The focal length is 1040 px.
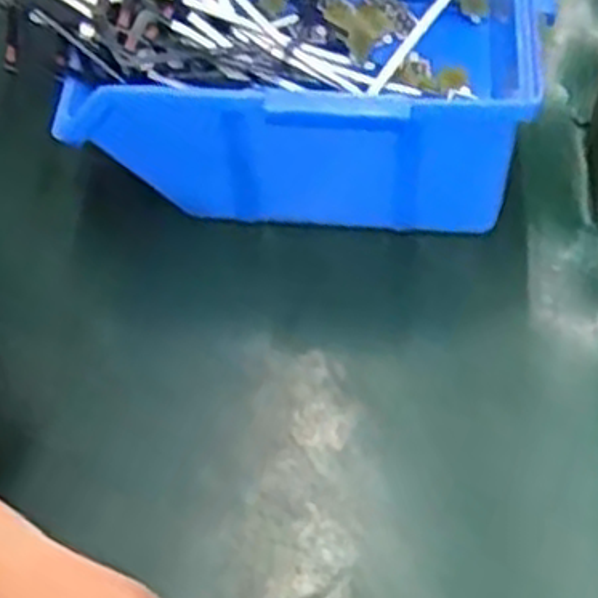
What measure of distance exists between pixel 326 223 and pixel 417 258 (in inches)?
1.21

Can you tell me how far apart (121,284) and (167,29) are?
8.2 centimetres

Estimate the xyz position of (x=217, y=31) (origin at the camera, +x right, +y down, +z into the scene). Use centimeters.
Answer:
(-2.6, -8.7, 33.9)

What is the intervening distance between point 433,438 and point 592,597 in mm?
61

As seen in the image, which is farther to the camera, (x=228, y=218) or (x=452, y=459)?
(x=228, y=218)

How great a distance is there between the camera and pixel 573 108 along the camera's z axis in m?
0.353

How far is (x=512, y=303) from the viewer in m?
0.315

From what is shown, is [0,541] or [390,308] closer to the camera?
[0,541]

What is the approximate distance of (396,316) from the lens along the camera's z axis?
320 millimetres

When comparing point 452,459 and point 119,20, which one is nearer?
point 452,459

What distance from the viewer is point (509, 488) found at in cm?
28.6

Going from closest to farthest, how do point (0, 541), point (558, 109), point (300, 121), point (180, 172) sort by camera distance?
point (0, 541) < point (300, 121) < point (180, 172) < point (558, 109)

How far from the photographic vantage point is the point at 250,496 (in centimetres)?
29.0

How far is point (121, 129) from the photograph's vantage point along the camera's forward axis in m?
0.297

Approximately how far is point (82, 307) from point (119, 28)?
0.087 m

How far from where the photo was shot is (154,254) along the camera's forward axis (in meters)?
0.335

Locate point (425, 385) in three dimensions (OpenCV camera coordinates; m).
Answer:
(0.037, 0.025, 0.306)

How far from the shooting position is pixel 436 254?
1.070ft

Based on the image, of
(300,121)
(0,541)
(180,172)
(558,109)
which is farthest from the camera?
(558,109)

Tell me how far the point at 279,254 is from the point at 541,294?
83mm

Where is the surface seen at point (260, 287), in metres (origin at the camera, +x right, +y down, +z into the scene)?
(-0.012, -0.004, 0.330)

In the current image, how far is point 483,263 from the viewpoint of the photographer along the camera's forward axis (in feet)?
1.059

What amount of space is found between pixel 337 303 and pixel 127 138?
0.080 metres
